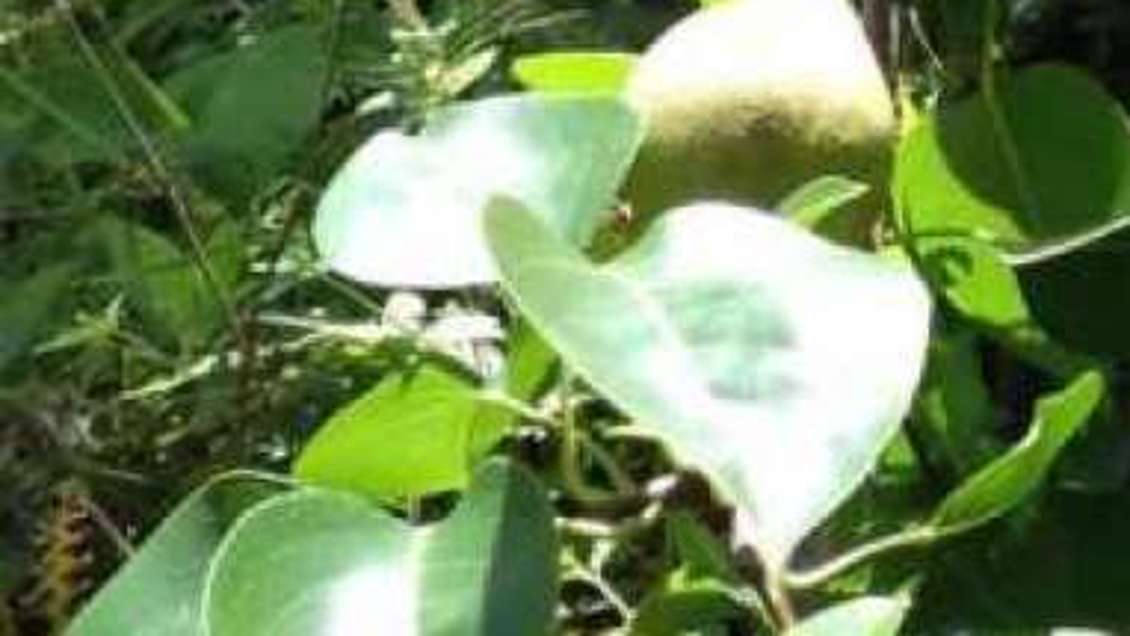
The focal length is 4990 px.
Along the camera's viewing axis, the green leaf located at (735, 350) is 912 mm out.
